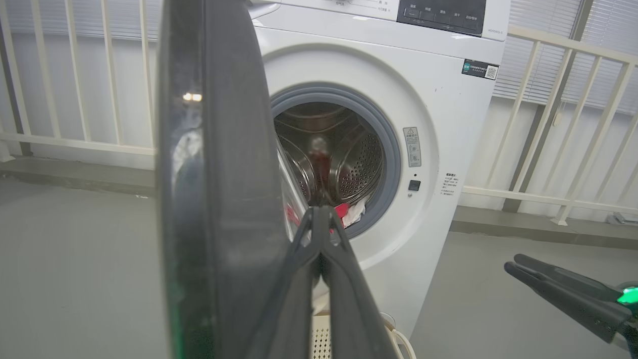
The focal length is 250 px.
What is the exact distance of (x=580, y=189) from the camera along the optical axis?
1.302 m

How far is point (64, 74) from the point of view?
97.5 centimetres

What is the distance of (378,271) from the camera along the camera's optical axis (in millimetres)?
542

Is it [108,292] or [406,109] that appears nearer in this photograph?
[406,109]

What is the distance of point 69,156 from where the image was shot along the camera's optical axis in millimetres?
1183

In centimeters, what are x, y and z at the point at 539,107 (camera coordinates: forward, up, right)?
(119.2, 37.0, 113.4)

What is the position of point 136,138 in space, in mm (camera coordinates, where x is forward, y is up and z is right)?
(1111, 193, -852)

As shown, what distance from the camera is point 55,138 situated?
1064 mm

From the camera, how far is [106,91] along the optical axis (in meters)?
1.018

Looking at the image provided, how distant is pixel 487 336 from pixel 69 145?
5.938 feet

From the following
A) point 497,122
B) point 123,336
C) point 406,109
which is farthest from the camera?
point 497,122

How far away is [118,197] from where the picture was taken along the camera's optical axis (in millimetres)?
1210

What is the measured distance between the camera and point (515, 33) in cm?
100.5

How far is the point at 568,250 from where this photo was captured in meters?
1.193

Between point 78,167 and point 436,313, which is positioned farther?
point 78,167

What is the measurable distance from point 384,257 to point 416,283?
0.104 m

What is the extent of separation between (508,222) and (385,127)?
1295mm

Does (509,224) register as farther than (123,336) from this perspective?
Yes

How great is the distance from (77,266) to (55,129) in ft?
2.371

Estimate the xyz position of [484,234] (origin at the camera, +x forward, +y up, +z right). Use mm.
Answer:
(1249, -286, 858)

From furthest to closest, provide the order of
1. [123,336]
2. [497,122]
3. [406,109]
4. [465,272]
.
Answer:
[497,122]
[465,272]
[123,336]
[406,109]

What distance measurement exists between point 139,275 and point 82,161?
867 mm

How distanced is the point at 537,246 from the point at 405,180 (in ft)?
3.979
